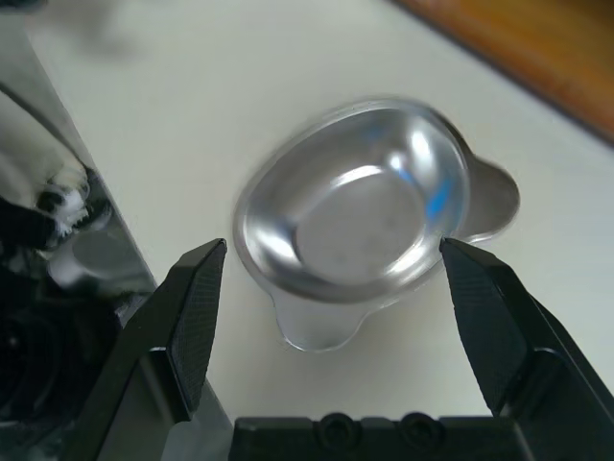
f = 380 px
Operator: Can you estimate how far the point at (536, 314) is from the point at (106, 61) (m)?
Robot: approx. 0.469m
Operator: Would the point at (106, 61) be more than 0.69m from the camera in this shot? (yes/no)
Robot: no
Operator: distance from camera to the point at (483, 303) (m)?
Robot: approx. 0.086m
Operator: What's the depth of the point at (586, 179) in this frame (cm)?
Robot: approx. 21.5cm
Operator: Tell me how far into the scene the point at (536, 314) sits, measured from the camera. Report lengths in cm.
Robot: approx. 7.4cm
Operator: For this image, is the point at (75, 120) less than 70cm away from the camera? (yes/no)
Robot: yes
